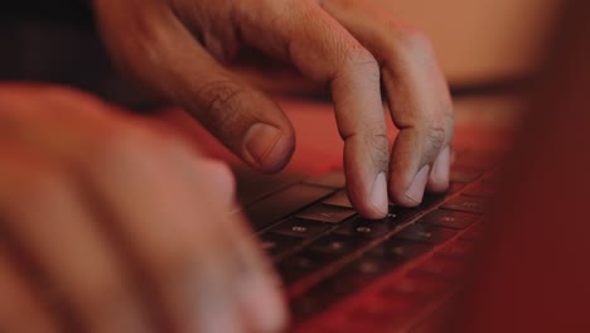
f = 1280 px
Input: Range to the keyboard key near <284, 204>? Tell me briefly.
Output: The keyboard key near <284, 204> is at a depth of 430 mm.
